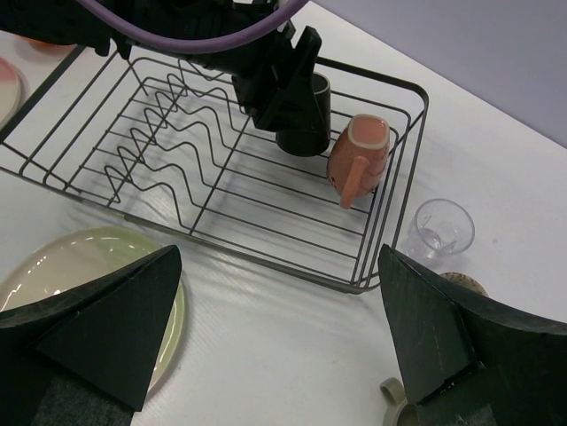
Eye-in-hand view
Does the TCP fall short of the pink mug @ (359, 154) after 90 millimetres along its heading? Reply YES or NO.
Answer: YES
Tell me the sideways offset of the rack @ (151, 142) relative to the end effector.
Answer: 189 millimetres left
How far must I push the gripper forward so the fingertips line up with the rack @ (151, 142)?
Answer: 294 millimetres
